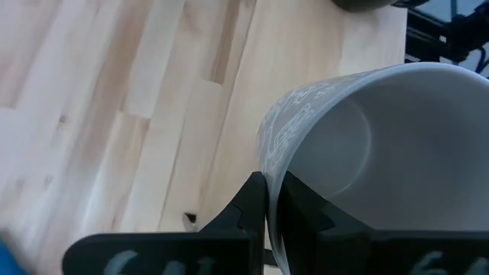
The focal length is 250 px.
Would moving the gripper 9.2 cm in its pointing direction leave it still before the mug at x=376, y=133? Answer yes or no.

No

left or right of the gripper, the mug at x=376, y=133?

Right

